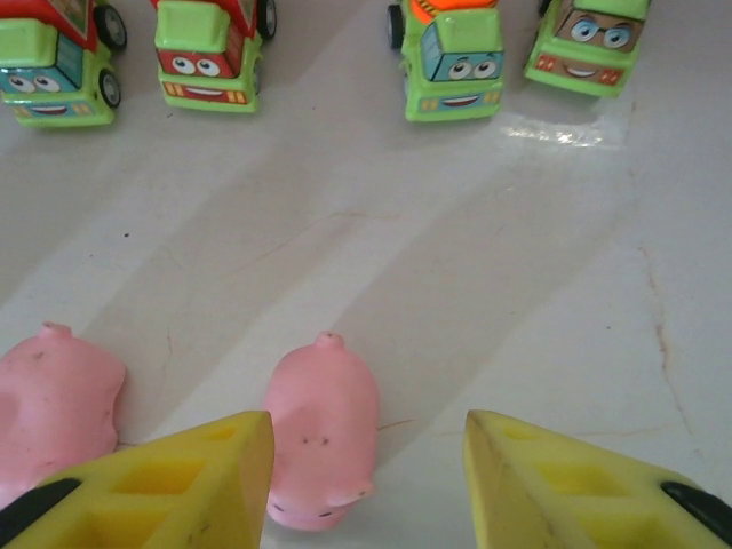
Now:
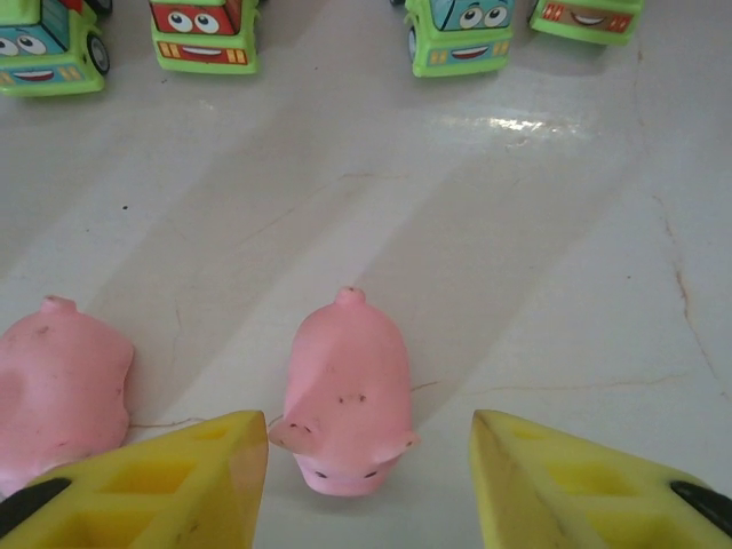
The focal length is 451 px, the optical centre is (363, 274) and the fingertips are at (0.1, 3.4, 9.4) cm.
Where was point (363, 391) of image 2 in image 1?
[327, 434]
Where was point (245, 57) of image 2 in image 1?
[244, 98]
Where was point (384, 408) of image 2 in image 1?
[346, 453]
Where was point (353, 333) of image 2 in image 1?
[325, 377]
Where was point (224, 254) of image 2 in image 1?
[216, 284]
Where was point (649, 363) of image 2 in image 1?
[623, 414]
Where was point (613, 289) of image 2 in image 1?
[592, 339]
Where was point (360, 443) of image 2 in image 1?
[318, 484]
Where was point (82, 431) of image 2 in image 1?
[70, 451]
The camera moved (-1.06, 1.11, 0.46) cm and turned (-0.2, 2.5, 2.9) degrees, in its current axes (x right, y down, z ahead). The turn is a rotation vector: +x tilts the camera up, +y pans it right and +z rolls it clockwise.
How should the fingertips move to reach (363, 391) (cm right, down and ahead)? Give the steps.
In image 1: (327, 434)
Lens distortion: small
Corrected for the turn = (327, 434) rotated by (0.2, -2.5, -2.9) degrees = (315, 435)
Shift in x = 315 - 363 = -48 px
Pixels from centre = 315 - 363 = -48 px
Depth = (focal length * move right - pixels from centre * move ahead) / shift = (451 * (-1.06) - (-48) * 0.46) / (-48) = (-478.06 - (-22.08)) / (-48) = -455.98 / (-48) = 9.5 cm
Right of the camera = (x - centre x) * depth / focal length = (363 - 363) * 9.5 / 451 = 0.0 cm
Down from the camera = (y - centre y) * depth / focal length = (391 - 274) * 9.5 / 451 = 2.5 cm
From the fingertips = (right, down, depth) - fingertips = (0.0, 2.5, 9.5) - (0.1, 3.4, 9.4) = (-0.1, -0.9, 0.1) cm
Between the fingers? yes
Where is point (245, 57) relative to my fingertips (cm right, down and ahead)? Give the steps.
In image 1: (244, 98)
Lens distortion: small
Corrected for the turn = (244, 98) rotated by (0.2, -2.5, -2.9) degrees = (214, 101)
Shift in y = 101 - 57 = 44 px
Pixels from centre = 101 - 274 = -173 px
Depth = (focal length * move down - pixels from centre * move ahead) / shift = (451 * 1.11 - (-173) * 0.46) / 44 = (500.61 - (-79.58)) / 44 = 580.19 / 44 = 13.2 cm
Right of the camera = (x - centre x) * depth / focal length = (245 - 363) * 13.2 / 451 = -3.5 cm
Down from the camera = (y - centre y) * depth / focal length = (57 - 274) * 13.2 / 451 = -6.4 cm
From the fingertips = (right, down, depth) - fingertips = (-3.5, -6.4, 13.2) - (0.1, 3.4, 9.4) = (-3.6, -9.8, 3.8) cm
Between the fingers? no
